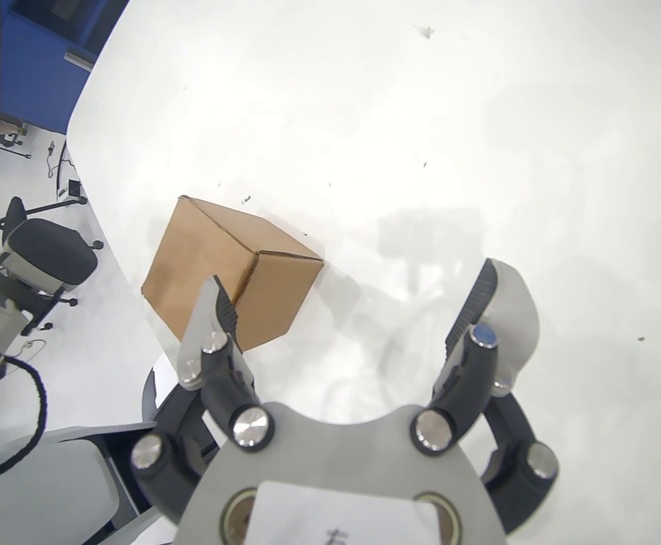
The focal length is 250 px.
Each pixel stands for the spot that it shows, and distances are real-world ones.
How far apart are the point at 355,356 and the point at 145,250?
0.287 meters

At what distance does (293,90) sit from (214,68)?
123mm

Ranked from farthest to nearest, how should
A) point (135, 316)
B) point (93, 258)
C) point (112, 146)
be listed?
point (135, 316) > point (112, 146) > point (93, 258)

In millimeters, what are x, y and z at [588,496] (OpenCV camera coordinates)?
(152, 151, 136)

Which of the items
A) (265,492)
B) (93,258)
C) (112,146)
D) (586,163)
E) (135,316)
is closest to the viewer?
(265,492)

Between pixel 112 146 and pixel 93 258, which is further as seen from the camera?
pixel 112 146

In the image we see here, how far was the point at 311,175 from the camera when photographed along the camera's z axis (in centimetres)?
21.4

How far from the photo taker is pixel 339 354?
0.197 meters

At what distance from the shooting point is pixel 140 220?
0.294 metres

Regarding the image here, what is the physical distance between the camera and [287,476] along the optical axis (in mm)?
48

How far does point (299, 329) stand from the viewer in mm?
210

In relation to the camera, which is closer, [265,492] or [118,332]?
[265,492]

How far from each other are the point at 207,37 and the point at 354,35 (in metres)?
0.199

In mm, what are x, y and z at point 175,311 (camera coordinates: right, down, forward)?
(-106, 33, 147)

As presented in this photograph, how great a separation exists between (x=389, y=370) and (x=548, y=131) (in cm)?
19.2

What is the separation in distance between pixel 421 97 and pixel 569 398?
0.225 meters

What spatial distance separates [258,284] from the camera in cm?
13.6

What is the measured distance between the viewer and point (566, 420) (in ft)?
0.474

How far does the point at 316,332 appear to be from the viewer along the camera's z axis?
20.5 centimetres

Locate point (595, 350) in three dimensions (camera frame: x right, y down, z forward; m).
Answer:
(0.148, 0.056, 0.142)

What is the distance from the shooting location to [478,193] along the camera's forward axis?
168mm

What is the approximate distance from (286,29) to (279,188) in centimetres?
16.1

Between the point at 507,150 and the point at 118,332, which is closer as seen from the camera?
the point at 507,150
